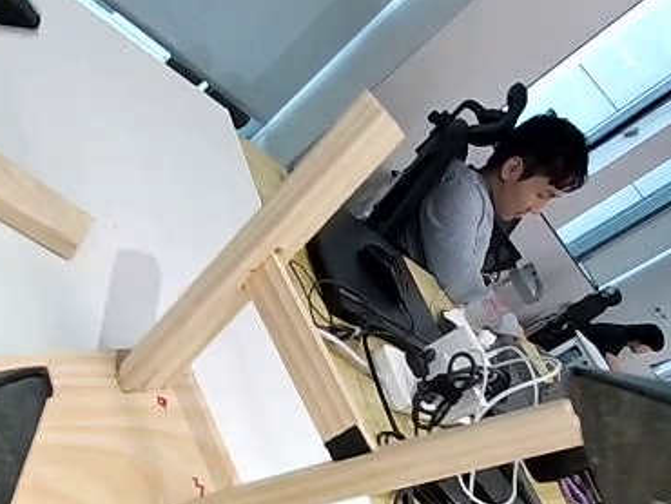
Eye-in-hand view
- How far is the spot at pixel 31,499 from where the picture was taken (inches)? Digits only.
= 9.1
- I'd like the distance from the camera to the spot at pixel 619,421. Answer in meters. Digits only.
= 0.077
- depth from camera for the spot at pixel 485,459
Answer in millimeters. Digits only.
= 240
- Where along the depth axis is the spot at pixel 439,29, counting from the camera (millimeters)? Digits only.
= 1670
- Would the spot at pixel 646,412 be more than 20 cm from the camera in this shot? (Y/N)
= N
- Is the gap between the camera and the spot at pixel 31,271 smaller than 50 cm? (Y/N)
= Y
